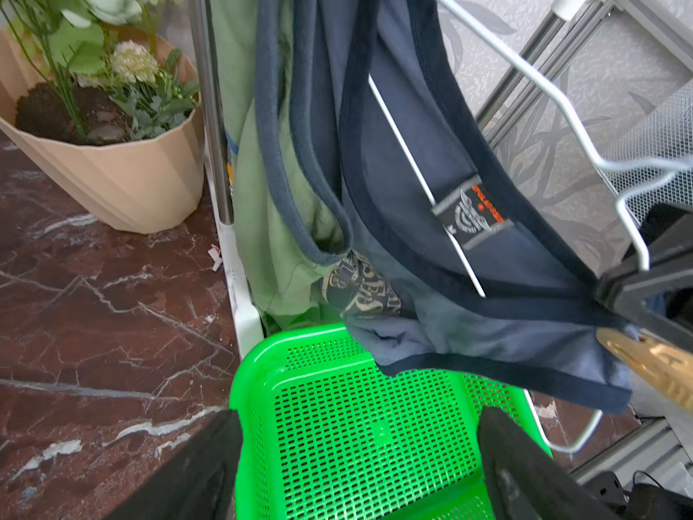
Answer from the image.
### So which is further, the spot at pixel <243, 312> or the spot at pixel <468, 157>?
The spot at pixel <243, 312>

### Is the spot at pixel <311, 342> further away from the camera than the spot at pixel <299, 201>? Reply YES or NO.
YES

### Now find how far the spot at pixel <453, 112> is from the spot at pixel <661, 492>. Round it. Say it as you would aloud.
Fifty-two centimetres

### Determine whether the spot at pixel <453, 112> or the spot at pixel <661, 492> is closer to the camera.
The spot at pixel <453, 112>

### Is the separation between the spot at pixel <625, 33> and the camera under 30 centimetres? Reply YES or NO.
NO

